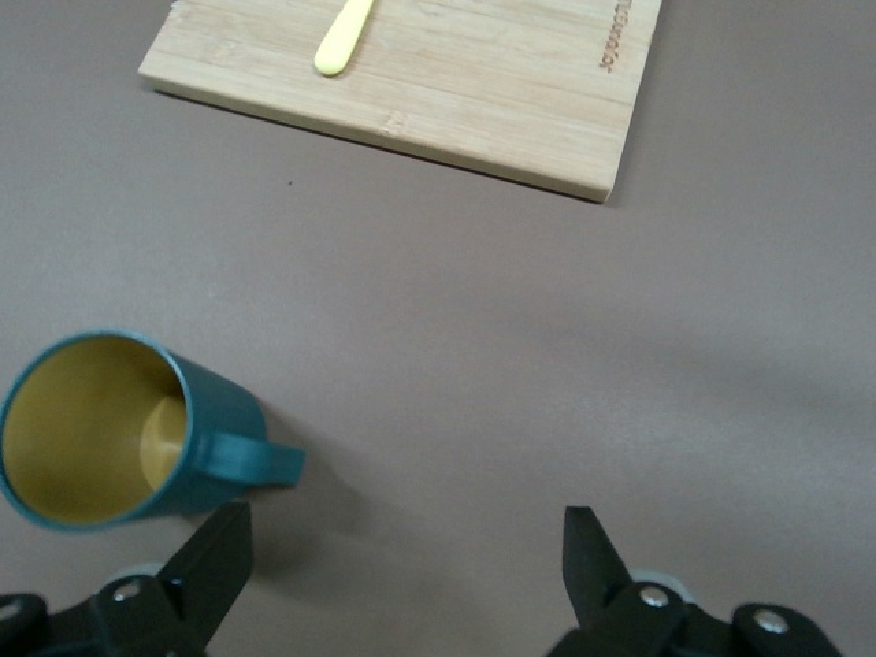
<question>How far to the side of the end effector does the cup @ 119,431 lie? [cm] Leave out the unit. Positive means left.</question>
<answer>16.3</answer>
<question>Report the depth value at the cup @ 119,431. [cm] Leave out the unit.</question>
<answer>28.3</answer>
